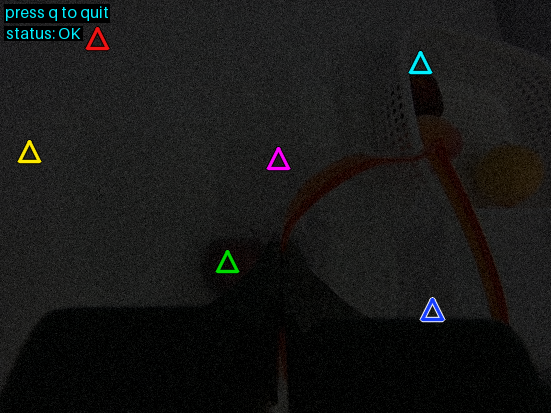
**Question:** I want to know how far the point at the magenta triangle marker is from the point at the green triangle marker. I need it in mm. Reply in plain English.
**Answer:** They're about 137 mm apart.

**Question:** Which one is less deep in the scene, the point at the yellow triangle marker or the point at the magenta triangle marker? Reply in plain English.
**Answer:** The point at the yellow triangle marker is the nearer one.

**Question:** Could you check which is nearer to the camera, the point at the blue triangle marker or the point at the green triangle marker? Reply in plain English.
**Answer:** It's the point at the green triangle marker.

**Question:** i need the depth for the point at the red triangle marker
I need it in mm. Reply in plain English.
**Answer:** 321 mm or so.

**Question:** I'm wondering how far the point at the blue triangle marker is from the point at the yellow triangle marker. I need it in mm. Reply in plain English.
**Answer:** ~461 mm

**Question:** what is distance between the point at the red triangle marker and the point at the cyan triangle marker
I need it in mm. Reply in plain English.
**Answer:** 396 mm or so.

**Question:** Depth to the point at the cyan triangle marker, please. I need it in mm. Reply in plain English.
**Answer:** Estimated at 459 mm.

